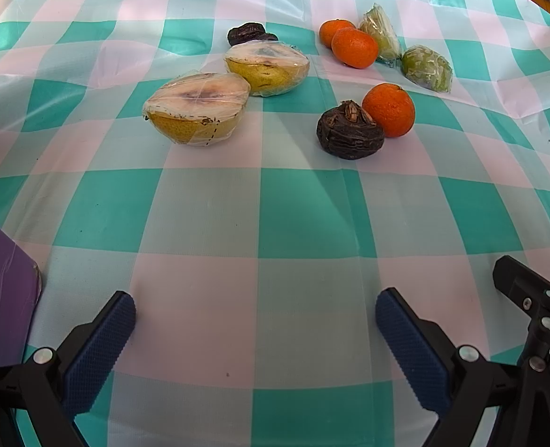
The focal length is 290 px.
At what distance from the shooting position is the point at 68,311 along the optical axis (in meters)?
0.106

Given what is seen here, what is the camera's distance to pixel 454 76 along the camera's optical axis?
0.866ft

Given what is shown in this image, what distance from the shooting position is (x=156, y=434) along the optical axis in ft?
0.271

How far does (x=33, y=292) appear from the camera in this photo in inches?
4.12

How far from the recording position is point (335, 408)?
9.4 cm

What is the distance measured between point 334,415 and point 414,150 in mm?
167

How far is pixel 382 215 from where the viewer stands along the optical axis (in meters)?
0.146

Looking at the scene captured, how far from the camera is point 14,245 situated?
9.5 cm

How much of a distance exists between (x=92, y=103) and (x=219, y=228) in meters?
0.184

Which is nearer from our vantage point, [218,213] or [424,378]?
[424,378]

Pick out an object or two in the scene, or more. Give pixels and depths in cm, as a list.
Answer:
- teal-and-white checked tablecloth (258, 224): 14.0 cm
- dark wrinkled fruit (350, 131): 15.4 cm

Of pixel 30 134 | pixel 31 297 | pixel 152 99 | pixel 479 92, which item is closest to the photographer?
pixel 31 297

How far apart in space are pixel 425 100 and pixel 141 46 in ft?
0.916

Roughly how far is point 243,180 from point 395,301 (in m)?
0.099

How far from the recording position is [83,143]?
17.3 cm

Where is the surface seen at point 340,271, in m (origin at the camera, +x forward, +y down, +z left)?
(0.127, 0.022, -0.030)

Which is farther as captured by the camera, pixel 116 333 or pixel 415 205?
pixel 415 205

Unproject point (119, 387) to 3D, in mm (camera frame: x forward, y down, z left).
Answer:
(92, 68, 62)
